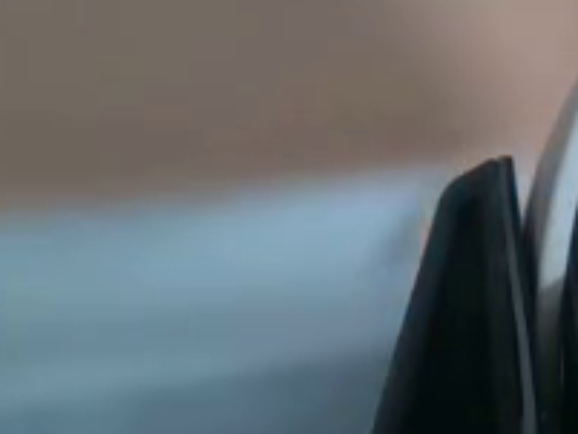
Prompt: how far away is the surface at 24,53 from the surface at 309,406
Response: Around 72.3 cm.

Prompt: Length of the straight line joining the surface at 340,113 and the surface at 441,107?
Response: Straight line: 3.2 cm.

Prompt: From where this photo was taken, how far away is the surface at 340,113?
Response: Approximately 29.7 cm.

